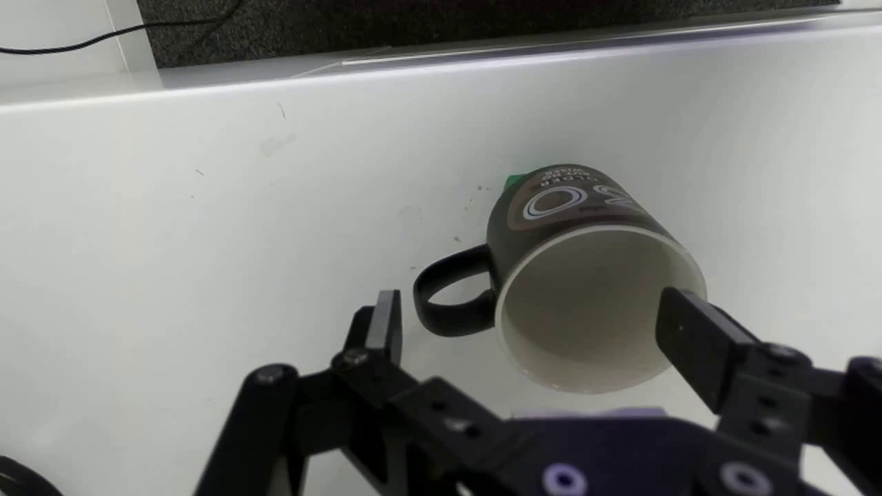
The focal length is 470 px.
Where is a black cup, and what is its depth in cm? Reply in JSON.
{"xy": [580, 257], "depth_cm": 28.2}
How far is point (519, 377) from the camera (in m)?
0.387
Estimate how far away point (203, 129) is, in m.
0.315
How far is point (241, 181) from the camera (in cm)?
32.9
